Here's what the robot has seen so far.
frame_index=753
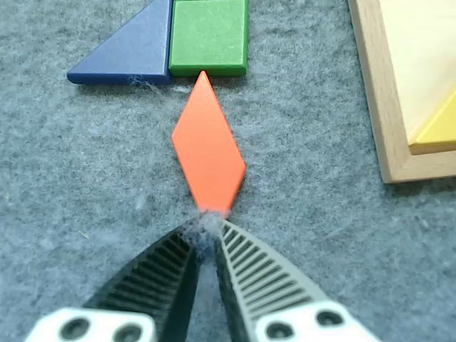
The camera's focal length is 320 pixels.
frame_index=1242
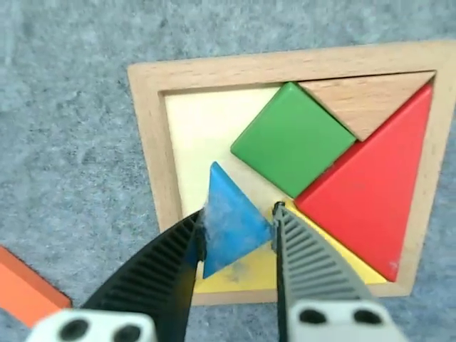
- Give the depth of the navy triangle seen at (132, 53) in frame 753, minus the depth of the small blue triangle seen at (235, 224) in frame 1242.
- 2.9 centimetres
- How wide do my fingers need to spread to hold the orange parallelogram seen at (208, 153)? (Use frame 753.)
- ~2.5 centimetres
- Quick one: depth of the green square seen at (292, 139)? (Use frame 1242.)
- ~12.5 centimetres
